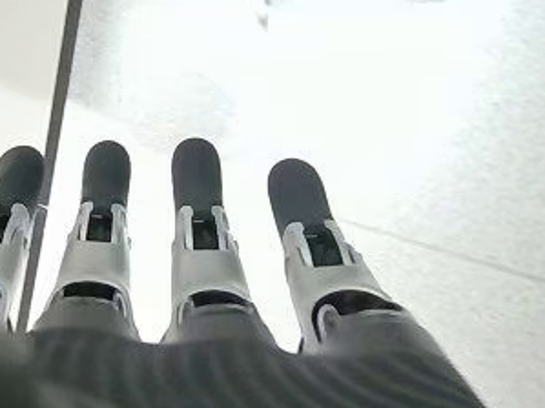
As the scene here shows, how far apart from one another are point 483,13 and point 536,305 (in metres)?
0.274

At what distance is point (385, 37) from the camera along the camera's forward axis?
0.510 metres

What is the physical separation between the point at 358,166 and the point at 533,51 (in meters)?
0.164

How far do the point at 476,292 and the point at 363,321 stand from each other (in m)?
0.535

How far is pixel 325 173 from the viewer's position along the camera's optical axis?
551 mm

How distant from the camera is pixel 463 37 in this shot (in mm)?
516

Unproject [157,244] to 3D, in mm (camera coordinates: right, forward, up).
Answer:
(-119, 573, -45)

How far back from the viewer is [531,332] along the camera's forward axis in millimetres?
608

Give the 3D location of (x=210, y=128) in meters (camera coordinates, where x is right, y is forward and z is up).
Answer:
(-0.059, 0.534, 0.075)

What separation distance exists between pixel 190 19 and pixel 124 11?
2.52 inches

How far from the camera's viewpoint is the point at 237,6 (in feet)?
1.626

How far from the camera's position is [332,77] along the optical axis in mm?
519

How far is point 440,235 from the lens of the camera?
22.55 inches

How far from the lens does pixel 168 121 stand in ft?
1.737

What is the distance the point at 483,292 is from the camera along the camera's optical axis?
0.594 metres

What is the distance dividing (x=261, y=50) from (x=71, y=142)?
21.2cm

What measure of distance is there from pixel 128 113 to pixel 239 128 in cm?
11.1

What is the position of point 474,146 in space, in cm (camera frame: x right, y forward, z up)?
(17.0, 54.8, 5.3)
